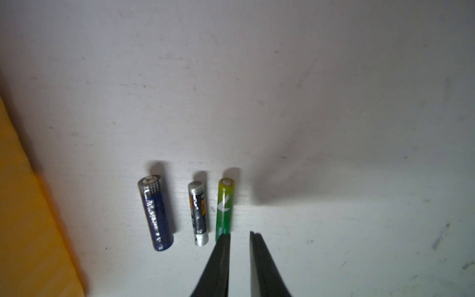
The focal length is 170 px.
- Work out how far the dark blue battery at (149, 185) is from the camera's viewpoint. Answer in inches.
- It's roughly 3.8in from the lens.
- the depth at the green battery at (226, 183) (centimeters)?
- Close to 10.2cm.
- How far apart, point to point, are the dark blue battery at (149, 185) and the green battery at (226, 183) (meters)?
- Straight line: 0.045m.
